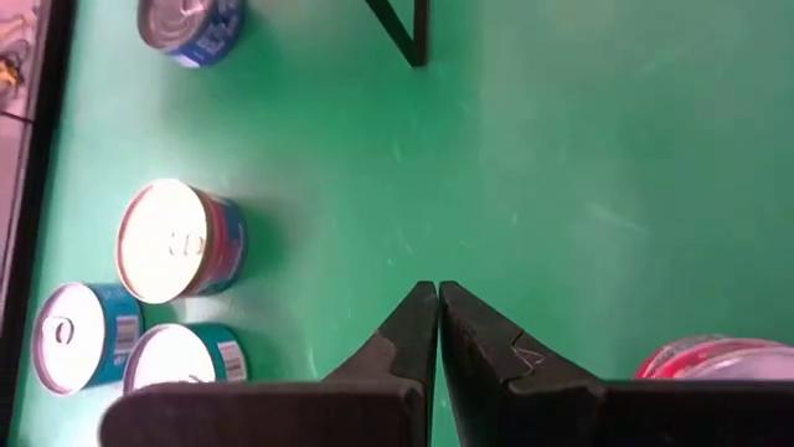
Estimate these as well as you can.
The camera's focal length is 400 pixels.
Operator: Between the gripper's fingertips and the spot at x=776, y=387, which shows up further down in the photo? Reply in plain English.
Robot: The spot at x=776, y=387 is further down in the photo.
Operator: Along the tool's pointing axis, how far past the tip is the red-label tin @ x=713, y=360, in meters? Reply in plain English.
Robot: The approach depth from the fingertips to the red-label tin @ x=713, y=360 is about 0.028 meters.
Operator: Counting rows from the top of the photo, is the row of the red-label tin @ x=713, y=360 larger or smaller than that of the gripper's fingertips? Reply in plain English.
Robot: The row number is larger for the red-label tin @ x=713, y=360.
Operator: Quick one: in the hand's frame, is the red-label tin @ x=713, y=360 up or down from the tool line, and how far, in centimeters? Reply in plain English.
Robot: In the gripper's own frame, the vertical correction needed to align with the red-label tin @ x=713, y=360 is 4.3 centimeters down.
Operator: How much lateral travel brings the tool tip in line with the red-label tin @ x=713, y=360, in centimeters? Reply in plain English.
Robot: To be in line with the red-label tin @ x=713, y=360, the fingertips should slide 10.8 centimeters right.
